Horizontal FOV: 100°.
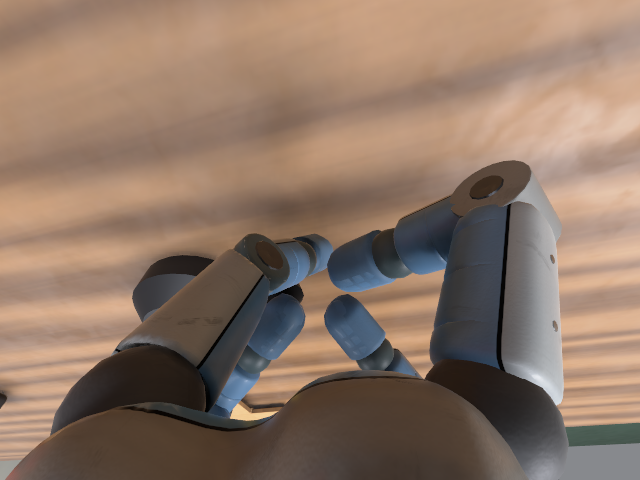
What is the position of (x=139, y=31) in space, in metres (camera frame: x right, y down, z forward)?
(-0.076, -0.088, 0.114)

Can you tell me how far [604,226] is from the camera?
0.177 meters

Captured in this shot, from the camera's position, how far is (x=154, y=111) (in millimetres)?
135

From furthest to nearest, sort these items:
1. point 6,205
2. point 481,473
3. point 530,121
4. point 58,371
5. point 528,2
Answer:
1. point 58,371
2. point 6,205
3. point 530,121
4. point 528,2
5. point 481,473

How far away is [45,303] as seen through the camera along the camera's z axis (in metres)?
0.240

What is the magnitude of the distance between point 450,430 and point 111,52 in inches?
6.79

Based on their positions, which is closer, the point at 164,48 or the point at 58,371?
the point at 164,48

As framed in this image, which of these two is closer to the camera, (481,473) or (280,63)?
(481,473)

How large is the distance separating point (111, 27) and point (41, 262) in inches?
7.40

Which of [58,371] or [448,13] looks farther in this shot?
[58,371]

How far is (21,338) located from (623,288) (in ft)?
1.832

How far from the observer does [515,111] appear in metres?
0.133

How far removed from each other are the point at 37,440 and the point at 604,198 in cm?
92.3

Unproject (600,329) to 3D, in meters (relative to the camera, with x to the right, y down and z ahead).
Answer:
(0.264, 0.084, 0.256)

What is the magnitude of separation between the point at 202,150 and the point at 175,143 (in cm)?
1.4

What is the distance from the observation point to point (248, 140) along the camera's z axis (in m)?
0.144

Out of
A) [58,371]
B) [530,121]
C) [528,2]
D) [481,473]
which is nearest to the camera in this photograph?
[481,473]

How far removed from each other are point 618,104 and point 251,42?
174mm

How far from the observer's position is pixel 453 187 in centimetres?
16.0

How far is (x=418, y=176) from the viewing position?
0.511 ft

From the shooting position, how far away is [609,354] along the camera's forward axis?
0.286 meters

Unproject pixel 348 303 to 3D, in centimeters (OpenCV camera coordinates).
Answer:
(1.3, 3.0, 12.8)

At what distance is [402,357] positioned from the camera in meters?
0.130
